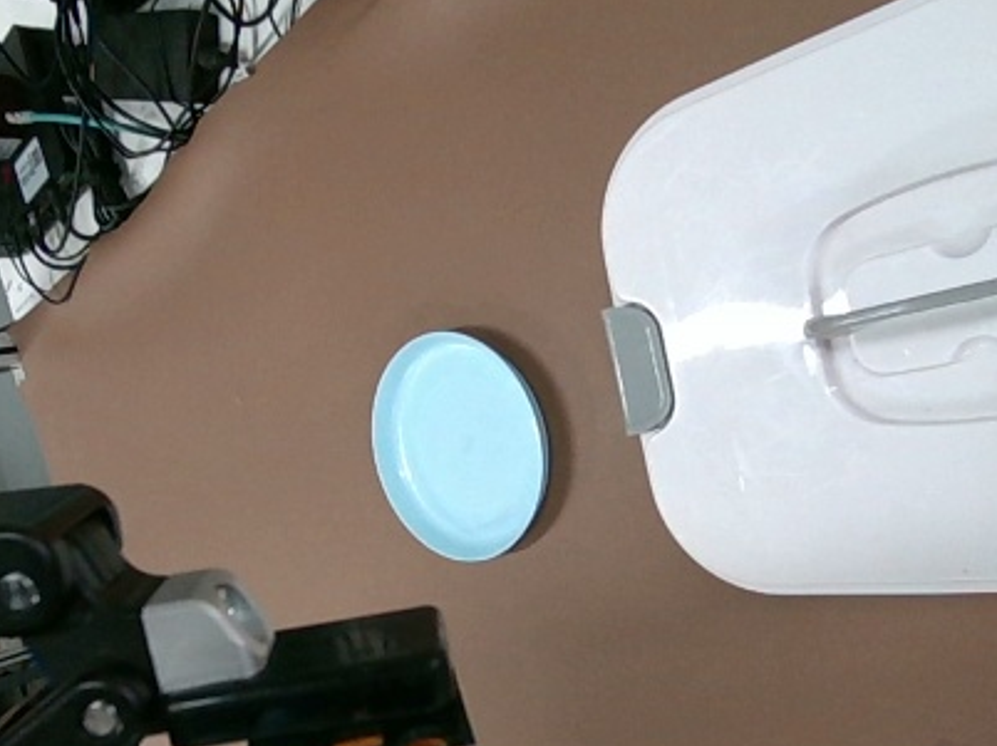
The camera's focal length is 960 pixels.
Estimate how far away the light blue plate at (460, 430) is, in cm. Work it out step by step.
Real size ≈ 17.8 cm
Opposite edges: (460, 335), (460, 558)
Size in the image = 558 - 335 = 223 px
Depth = focal length * real size / size in the image = 960 * 17.8 / 223 = 76.6 cm
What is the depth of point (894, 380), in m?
0.394
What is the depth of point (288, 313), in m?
0.885
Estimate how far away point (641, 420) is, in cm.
47.3
